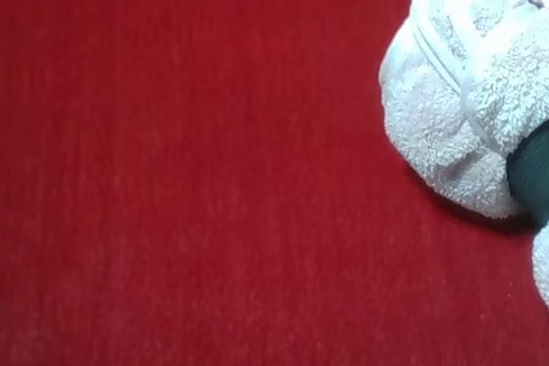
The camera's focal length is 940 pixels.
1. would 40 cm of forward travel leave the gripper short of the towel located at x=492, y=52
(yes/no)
No
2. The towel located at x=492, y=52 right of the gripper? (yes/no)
Yes
